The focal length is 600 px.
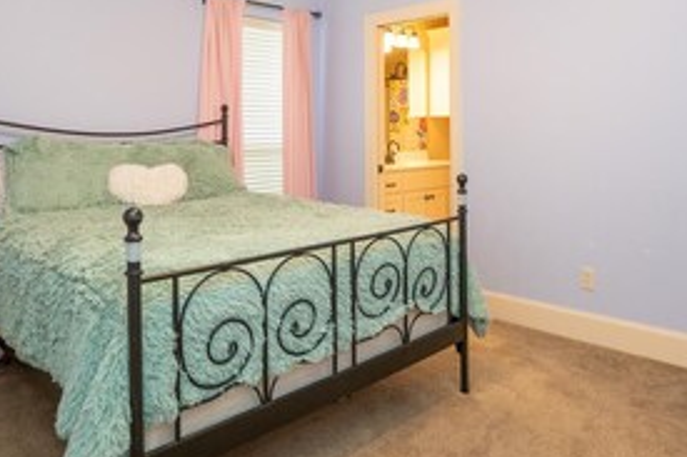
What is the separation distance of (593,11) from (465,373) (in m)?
2.22

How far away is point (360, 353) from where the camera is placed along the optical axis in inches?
105

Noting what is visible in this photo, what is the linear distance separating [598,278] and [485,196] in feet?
2.98

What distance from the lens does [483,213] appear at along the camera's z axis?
13.8ft

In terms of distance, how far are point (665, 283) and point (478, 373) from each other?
117 cm

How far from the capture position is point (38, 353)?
246 cm

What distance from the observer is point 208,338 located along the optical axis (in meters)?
2.07

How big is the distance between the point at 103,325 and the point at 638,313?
288 cm

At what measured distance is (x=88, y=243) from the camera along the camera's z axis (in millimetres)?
2585

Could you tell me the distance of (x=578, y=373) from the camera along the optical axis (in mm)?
3295

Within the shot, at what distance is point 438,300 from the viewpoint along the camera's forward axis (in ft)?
9.68

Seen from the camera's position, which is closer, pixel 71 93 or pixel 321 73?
pixel 71 93

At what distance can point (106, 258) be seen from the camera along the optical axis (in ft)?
7.51

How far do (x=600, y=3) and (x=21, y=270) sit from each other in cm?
336

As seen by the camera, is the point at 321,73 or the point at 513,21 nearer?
the point at 513,21

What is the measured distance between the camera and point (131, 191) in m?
3.70

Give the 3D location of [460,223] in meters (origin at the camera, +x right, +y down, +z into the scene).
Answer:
(0.57, -0.05, 2.87)

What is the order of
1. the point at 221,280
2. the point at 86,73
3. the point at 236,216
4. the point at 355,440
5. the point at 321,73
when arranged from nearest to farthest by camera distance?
1. the point at 221,280
2. the point at 355,440
3. the point at 236,216
4. the point at 86,73
5. the point at 321,73

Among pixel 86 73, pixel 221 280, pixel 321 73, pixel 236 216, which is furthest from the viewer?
pixel 321 73

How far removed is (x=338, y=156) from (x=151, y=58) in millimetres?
1745

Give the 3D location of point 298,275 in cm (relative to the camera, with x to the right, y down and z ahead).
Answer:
(-16, 16, 234)

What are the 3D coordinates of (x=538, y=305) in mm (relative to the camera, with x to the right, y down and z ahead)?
(1268, 460, 3945)

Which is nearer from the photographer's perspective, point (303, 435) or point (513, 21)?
point (303, 435)
